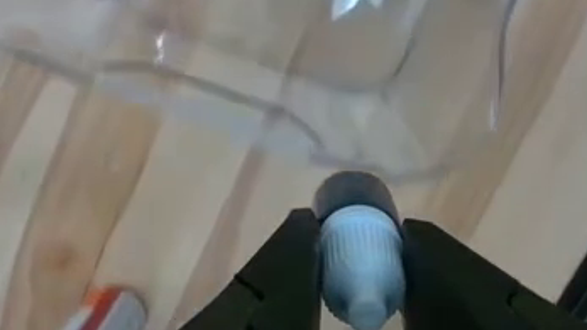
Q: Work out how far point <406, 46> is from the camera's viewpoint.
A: approx. 0.260 m
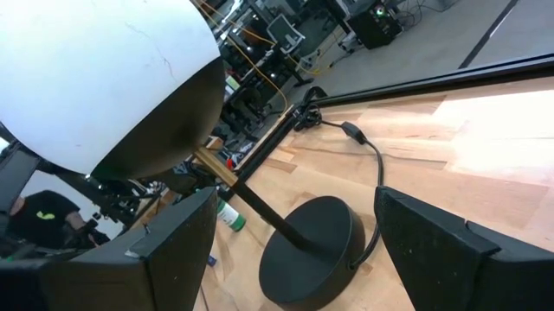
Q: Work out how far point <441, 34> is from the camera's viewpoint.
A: approx. 2.612 m
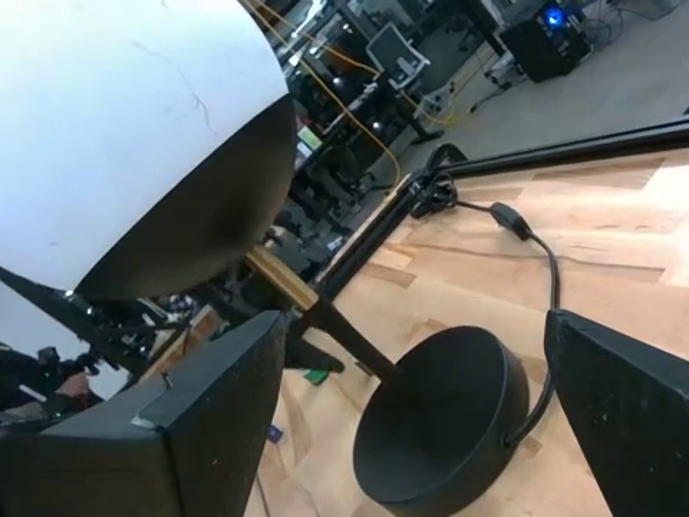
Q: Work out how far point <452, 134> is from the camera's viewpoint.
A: approx. 4.622 m
